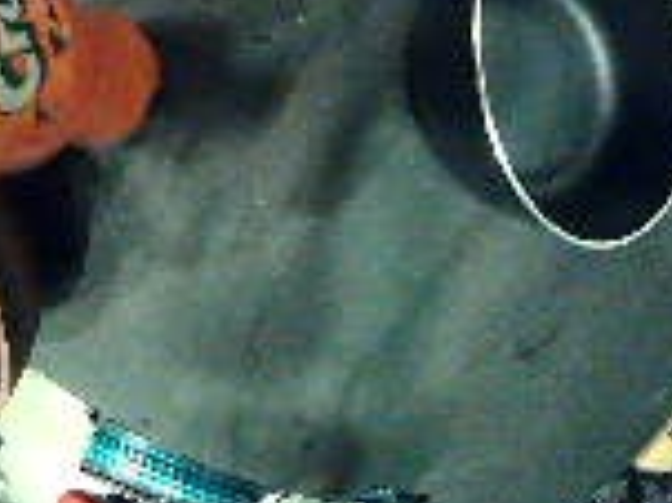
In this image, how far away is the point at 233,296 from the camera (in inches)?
8.85

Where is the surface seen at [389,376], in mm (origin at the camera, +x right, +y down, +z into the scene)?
(41, 98, 260)

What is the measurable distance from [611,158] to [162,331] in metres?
0.359

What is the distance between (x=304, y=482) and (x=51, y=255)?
284 millimetres

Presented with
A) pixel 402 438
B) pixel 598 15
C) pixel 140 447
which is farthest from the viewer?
pixel 140 447

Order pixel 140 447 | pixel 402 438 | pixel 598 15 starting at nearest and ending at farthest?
pixel 598 15, pixel 402 438, pixel 140 447

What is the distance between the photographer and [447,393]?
0.901 feet

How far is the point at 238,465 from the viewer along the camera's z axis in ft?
0.883

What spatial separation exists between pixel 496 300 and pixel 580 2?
25.2 centimetres

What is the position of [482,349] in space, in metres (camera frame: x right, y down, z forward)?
(0.121, 0.084, 0.267)

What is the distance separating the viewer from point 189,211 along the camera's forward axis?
0.672 feet

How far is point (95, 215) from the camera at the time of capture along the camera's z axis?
7.71 inches

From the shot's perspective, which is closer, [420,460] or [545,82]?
[545,82]

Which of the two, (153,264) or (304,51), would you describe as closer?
(304,51)

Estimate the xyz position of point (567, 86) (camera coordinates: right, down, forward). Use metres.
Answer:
(0.184, -0.122, 0.210)

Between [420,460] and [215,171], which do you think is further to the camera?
[420,460]

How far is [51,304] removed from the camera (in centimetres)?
20.7

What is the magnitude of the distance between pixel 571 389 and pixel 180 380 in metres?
0.374

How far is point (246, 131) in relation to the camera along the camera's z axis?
0.643ft

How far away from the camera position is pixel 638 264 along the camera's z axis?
277 millimetres

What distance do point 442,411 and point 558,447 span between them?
0.207 m

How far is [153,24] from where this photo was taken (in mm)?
166

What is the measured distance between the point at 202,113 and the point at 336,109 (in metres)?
0.085
